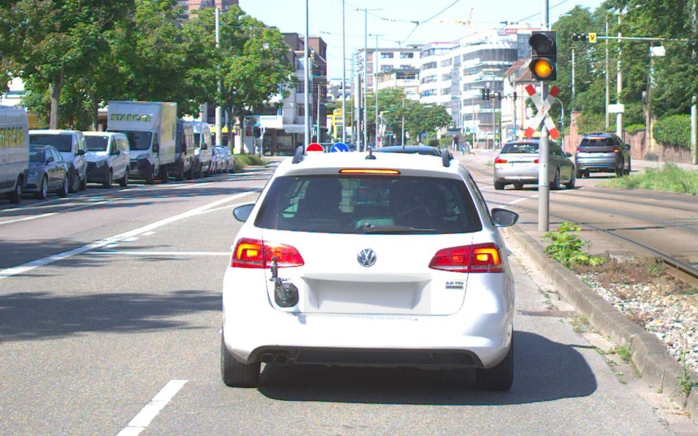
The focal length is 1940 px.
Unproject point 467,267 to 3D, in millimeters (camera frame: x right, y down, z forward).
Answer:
(659, 274, 10784)

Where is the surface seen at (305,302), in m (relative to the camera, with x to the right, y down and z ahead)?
(-0.24, 0.46, 10.71)

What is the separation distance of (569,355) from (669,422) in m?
3.24

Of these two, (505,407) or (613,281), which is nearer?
(505,407)

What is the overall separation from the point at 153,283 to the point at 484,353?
9839 millimetres

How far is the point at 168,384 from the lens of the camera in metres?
12.0

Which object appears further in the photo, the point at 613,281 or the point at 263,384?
the point at 613,281

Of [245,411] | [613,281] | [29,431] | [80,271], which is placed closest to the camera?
[29,431]

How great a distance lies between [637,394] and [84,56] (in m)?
60.8

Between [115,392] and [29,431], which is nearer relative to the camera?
[29,431]

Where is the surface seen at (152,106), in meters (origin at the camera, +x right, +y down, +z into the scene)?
(-7.55, -4.27, 74.97)

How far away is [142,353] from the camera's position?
13723 millimetres

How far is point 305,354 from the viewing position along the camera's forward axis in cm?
1079

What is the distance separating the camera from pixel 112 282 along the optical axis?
1990 centimetres

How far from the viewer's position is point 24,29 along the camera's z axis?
62202 millimetres

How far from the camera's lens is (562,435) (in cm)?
1031

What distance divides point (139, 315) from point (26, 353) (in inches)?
115

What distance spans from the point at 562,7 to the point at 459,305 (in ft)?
61.2

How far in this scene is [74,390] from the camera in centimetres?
1169

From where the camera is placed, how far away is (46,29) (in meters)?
63.5

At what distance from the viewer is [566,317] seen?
1728 cm

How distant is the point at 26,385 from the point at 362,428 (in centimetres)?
274

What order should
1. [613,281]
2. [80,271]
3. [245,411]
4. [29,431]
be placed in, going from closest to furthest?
1. [29,431]
2. [245,411]
3. [613,281]
4. [80,271]
